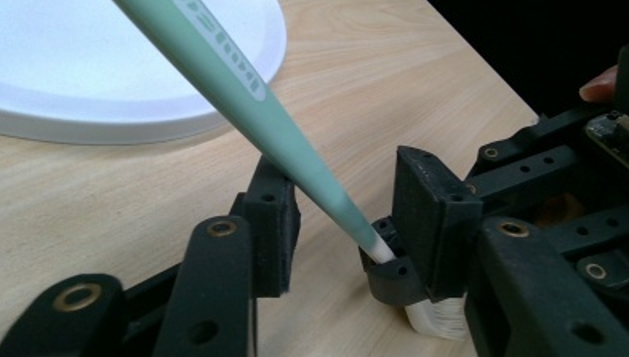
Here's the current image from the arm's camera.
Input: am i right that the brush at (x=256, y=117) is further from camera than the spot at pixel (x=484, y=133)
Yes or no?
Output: no
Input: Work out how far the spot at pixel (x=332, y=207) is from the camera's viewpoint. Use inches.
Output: 3.3 inches
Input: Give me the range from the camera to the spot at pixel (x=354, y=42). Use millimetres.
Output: 276 millimetres
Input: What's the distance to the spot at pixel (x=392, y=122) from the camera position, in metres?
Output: 0.241 metres
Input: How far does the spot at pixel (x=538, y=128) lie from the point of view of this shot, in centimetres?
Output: 13.7 centimetres
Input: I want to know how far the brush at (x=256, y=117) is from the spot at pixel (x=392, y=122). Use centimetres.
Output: 19.3 centimetres
